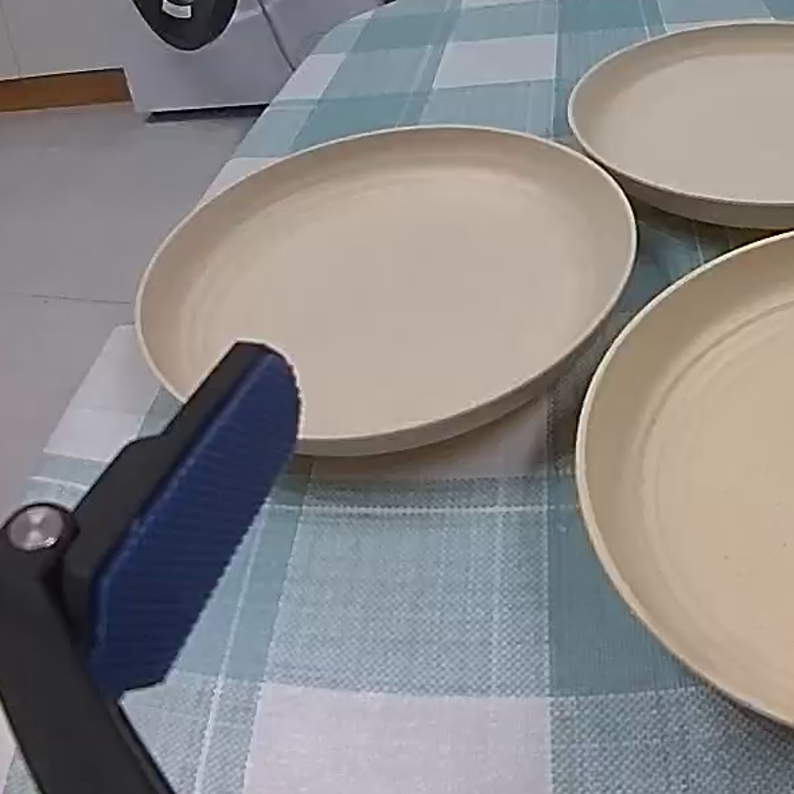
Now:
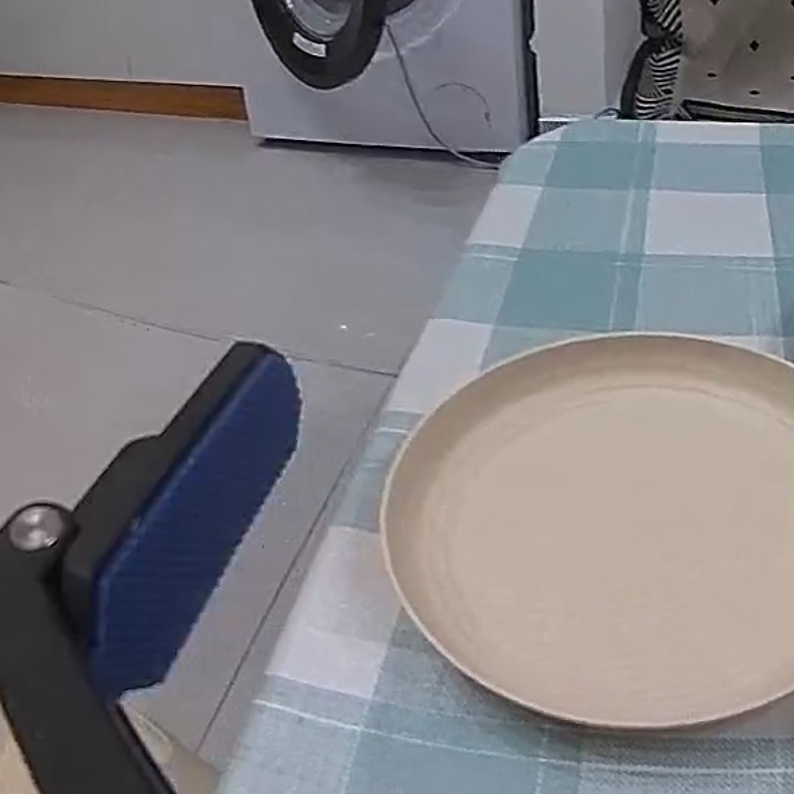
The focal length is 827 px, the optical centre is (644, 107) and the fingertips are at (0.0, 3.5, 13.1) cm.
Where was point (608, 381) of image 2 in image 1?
[364, 179]
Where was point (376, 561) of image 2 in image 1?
[137, 345]
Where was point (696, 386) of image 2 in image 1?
[446, 173]
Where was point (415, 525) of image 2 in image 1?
[176, 312]
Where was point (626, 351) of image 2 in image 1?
[378, 150]
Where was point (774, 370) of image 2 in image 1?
[520, 144]
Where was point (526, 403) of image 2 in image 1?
[286, 204]
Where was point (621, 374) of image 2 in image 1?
[375, 171]
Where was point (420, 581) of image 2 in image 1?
[177, 357]
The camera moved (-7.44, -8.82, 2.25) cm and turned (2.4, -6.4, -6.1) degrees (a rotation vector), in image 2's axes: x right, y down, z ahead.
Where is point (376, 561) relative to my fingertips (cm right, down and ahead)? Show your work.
Match in image 1: (137, 345)
Lens distortion: too large to triangulate
Estimated depth: about 27.6 cm
Right of the camera: about -10.5 cm
Down from the camera: about 17.8 cm
From the fingertips = (right, down, depth) - fingertips = (-10.5, 17.8, 27.6) - (0.0, 3.5, 13.1) = (-10.5, 14.3, 14.5) cm
If I closed now, would that point be between the fingertips? no
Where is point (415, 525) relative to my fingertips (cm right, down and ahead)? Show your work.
Match in image 1: (176, 312)
Lens distortion: too large to triangulate
Estimated depth: about 28.2 cm
Right of the camera: about -8.9 cm
Down from the camera: about 16.2 cm
From the fingertips = (right, down, depth) - fingertips = (-8.9, 16.2, 28.2) - (0.0, 3.5, 13.1) = (-8.9, 12.7, 15.1) cm
If I closed now, would that point be between the fingertips? no
